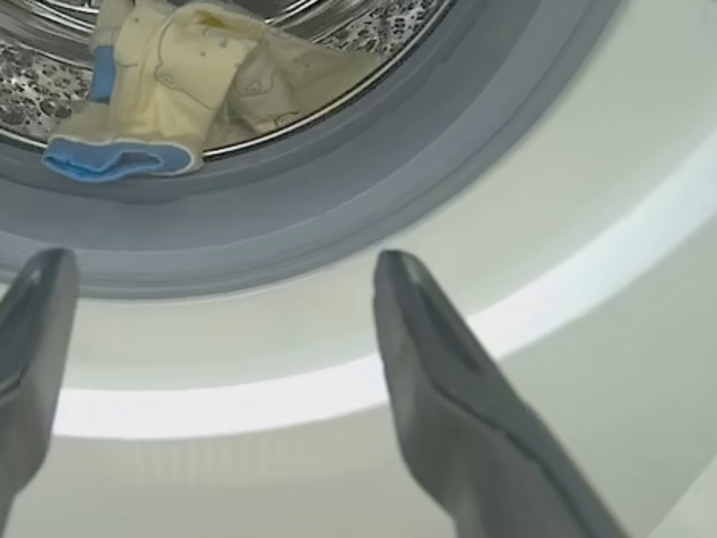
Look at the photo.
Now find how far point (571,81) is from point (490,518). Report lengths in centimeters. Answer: about 24.4 cm
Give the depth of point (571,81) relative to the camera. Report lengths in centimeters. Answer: about 29.5 cm
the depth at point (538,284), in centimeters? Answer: about 36.0 cm
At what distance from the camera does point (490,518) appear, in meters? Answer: about 0.078 m
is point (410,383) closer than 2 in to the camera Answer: nope
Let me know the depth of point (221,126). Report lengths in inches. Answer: about 17.0 in
